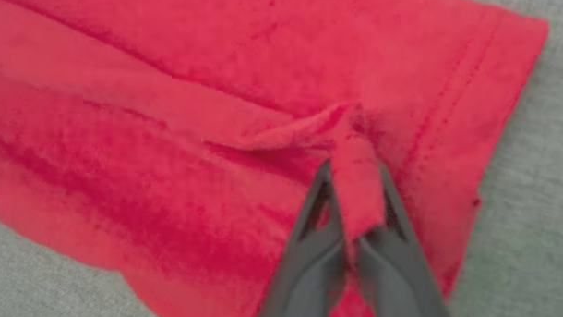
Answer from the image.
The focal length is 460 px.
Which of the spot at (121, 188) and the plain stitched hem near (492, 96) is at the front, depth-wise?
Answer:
The plain stitched hem near (492, 96).
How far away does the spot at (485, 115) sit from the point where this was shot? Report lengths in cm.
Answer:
~11.7 cm.
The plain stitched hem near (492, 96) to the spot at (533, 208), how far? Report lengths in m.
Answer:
~0.033 m.
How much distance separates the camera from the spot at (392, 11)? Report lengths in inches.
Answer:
~5.0 in.
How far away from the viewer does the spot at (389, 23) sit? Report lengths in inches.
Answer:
~5.0 in.
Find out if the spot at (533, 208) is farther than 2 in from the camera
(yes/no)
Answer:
Yes.
